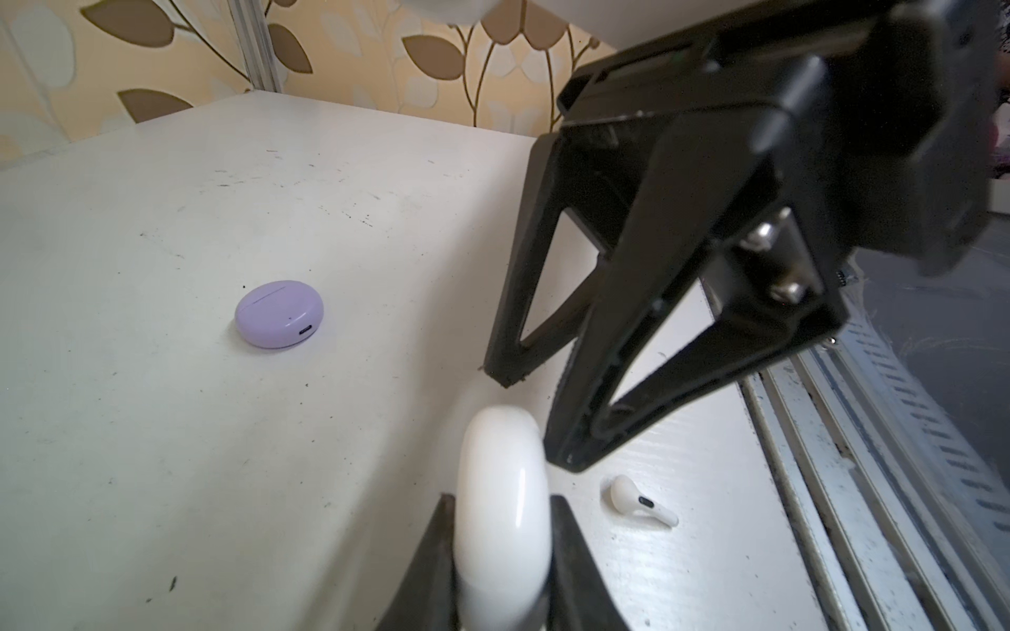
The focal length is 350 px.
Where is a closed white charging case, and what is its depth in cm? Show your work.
Pixel: (503, 535)
Endpoints: (455, 518), (550, 518)
Span in the image = 550 - 455 = 95 px
True span ≈ 2.1 cm
Distance from the camera = focal length * true span / span in the image = 350 * 2.1 / 95 = 7.7 cm
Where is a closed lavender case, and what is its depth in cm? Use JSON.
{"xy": [279, 314], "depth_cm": 21.9}
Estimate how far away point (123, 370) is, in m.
0.201
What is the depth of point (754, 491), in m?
0.186
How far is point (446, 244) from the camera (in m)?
0.327
